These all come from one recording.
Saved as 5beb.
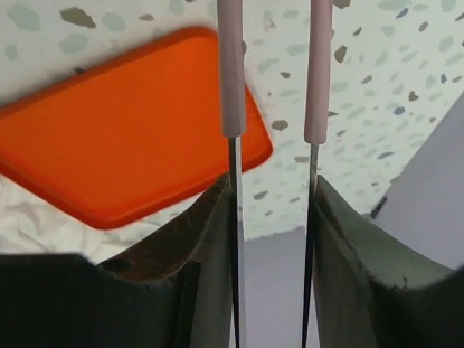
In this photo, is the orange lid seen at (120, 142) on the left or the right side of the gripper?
Left.
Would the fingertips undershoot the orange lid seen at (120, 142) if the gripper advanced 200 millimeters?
No.
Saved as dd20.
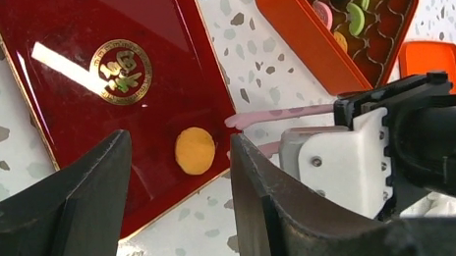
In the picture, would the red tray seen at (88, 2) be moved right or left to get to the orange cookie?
Right.
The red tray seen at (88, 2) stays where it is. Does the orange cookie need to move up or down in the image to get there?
Up.
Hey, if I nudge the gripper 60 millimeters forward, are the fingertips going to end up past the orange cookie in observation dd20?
No.
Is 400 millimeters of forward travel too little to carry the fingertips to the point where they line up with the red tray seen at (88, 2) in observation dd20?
No.
